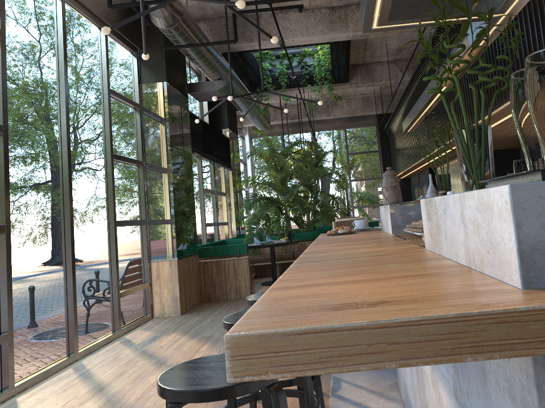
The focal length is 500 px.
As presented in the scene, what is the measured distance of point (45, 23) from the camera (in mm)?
5115

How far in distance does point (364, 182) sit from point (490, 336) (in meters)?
14.6

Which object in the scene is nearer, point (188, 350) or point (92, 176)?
point (188, 350)

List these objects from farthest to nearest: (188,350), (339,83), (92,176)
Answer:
(339,83) > (92,176) > (188,350)

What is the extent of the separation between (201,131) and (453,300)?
9.62 metres

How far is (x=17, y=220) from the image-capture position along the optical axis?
4539 millimetres

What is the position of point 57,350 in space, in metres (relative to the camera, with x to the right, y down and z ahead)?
(-1.97, 1.35, 5.03)

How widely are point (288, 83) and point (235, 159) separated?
2.20 metres

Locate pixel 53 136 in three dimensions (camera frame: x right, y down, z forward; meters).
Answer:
(-2.14, -0.68, 5.14)

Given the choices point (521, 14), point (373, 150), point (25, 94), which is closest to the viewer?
point (521, 14)

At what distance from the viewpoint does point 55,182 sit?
5.14 metres

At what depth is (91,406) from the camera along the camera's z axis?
3800 millimetres

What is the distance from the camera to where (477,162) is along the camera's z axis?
98.1 inches

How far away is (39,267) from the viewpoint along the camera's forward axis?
15.8 feet

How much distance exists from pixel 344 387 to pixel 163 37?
582cm

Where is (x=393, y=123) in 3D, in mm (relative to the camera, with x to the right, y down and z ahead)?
(3178, -2110, 12843)

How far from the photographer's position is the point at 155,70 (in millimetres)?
7258

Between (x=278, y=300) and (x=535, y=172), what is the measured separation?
0.45 metres

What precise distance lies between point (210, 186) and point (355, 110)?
5.41m

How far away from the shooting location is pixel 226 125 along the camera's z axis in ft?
36.7

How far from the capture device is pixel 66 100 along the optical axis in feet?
17.4

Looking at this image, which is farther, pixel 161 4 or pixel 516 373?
pixel 161 4
